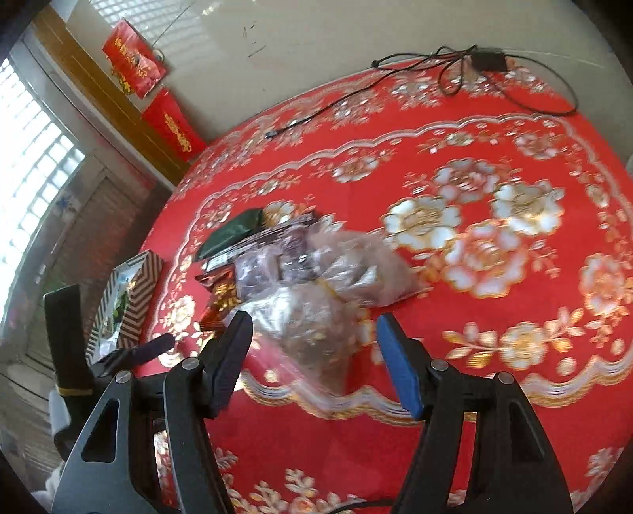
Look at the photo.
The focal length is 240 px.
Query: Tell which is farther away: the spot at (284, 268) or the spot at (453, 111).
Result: That's the spot at (453, 111).
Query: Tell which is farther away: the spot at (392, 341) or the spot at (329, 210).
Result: That's the spot at (329, 210).
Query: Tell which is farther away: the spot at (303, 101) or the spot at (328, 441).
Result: That's the spot at (303, 101).
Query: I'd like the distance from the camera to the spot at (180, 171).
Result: About 727 mm.
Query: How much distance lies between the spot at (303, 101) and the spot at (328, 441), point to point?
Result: Estimated: 555 mm.
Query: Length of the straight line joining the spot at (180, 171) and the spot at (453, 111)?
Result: About 826 mm.
